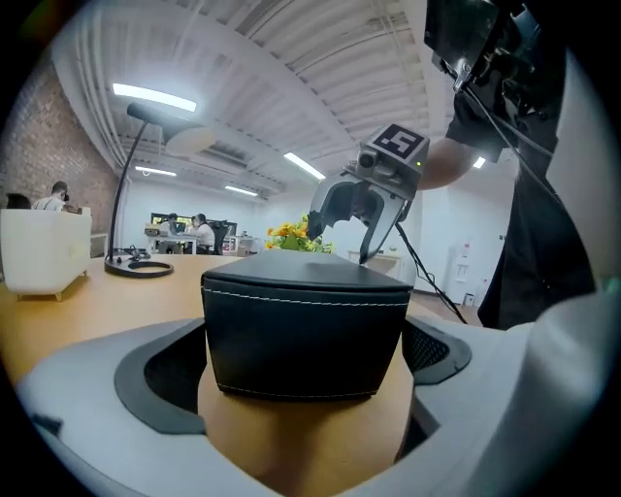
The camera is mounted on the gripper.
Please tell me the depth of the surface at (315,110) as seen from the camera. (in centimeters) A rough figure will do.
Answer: 163 centimeters, roughly.
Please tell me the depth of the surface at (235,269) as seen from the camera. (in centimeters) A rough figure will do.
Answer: The camera is 9 centimeters from the surface at (235,269).
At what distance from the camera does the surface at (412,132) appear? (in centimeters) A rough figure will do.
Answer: 14 centimeters or so.
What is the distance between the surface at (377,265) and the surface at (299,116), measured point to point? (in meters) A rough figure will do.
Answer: I'd say 3.16 meters.
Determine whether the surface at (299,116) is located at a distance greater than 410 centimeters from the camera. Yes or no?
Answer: No.
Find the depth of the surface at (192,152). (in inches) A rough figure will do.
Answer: Depth: 13 inches.
